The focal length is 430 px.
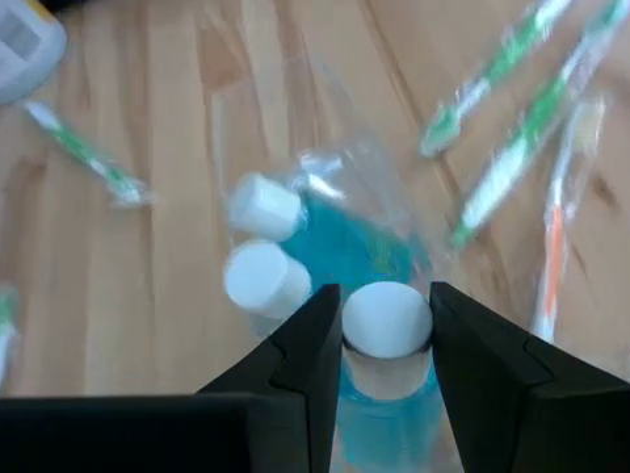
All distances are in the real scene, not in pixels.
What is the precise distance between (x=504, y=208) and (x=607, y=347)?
82mm

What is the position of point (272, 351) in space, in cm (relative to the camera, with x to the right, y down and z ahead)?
(-0.7, 1.9, 7.2)

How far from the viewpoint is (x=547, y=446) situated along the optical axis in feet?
0.18

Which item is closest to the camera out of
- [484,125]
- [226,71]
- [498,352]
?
[498,352]

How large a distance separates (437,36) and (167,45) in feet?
0.74

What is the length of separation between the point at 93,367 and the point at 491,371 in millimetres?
249

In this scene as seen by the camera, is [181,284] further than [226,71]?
No

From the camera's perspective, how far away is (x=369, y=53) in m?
0.30

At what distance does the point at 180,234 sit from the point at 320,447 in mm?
231

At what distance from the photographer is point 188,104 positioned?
0.33 m

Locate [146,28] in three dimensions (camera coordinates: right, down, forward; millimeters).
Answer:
(-149, -185, 390)

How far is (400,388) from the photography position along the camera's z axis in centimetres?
10.0

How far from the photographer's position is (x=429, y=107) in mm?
262

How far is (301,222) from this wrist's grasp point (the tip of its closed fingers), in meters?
0.07

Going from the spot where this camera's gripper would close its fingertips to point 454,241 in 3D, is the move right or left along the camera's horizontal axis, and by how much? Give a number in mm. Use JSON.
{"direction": "right", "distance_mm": 54}

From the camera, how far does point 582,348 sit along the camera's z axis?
0.596 ft

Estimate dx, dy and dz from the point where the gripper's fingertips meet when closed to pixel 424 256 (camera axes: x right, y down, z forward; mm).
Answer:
(38, -7, 115)

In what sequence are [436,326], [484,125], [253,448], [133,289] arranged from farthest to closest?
1. [133,289]
2. [484,125]
3. [436,326]
4. [253,448]

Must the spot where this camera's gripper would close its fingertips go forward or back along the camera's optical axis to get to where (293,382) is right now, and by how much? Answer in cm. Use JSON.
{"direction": "back", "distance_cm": 4.7}

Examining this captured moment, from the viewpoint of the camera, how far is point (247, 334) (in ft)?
0.77

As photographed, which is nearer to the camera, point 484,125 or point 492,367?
point 492,367

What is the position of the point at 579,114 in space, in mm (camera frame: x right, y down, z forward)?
(146, -67, 222)

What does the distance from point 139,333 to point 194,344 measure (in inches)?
1.50

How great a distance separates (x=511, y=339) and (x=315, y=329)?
0.04 metres

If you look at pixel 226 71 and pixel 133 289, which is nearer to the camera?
pixel 133 289

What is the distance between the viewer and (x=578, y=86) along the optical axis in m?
0.23

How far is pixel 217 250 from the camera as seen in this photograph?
265 millimetres
